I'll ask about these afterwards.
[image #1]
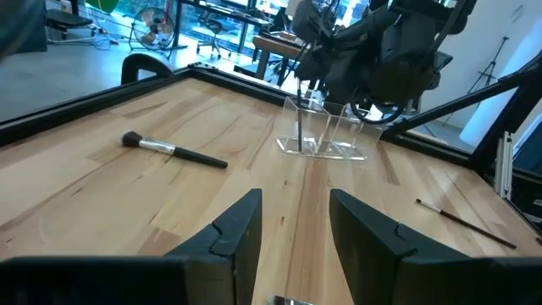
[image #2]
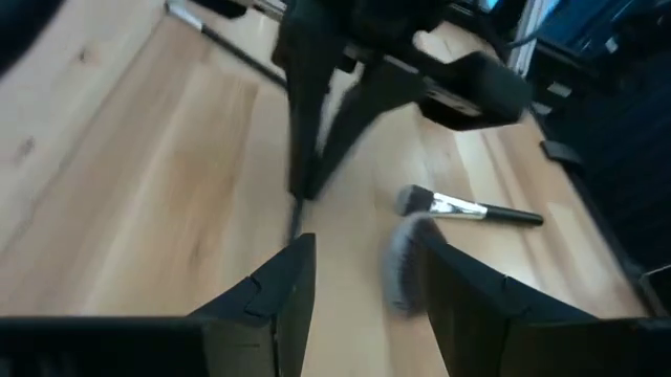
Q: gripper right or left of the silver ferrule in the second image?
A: left
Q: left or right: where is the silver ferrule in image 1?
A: left
